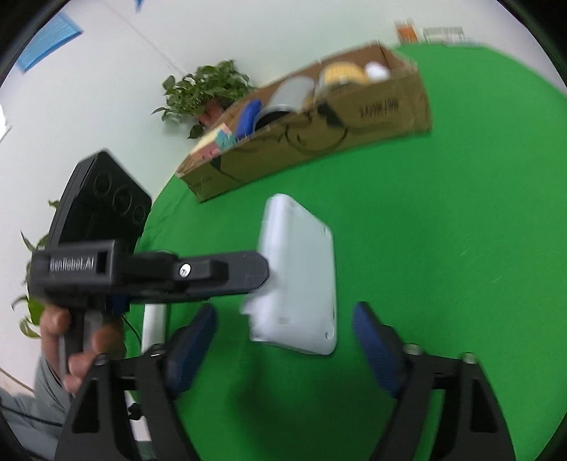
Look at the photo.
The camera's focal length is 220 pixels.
Operator: For this image, determine the depth of the spot at pixel (133, 162).
Robot: 69 centimetres
Operator: Please tell me the depth of the spot at pixel (147, 124) as seen from the camera.
Robot: 71 centimetres
Operator: Guess how far the spot at pixel (187, 114) is from the lens.
Robot: 86 centimetres
